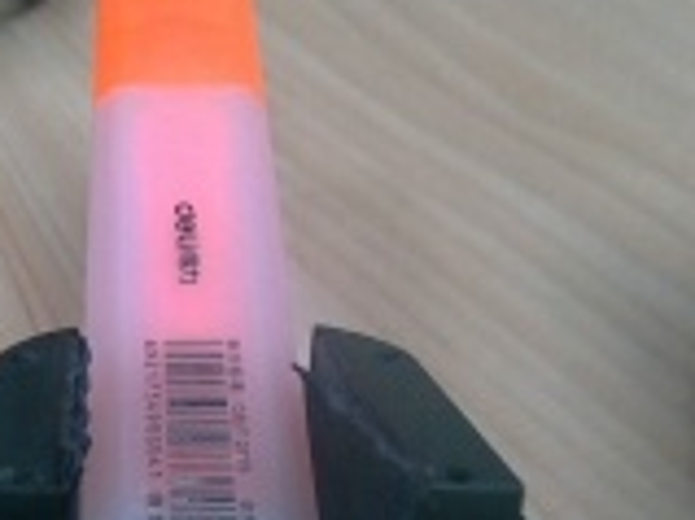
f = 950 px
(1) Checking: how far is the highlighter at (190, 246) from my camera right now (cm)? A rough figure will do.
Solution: 10 centimeters.
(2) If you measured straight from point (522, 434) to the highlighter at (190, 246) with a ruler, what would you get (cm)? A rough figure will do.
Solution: 9 centimeters.
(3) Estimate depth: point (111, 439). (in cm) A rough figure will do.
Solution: 8 centimeters.
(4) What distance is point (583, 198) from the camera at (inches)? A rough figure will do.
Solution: 8 inches.
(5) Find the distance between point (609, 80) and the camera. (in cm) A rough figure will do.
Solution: 23 centimeters.
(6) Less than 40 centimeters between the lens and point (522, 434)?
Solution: Yes.
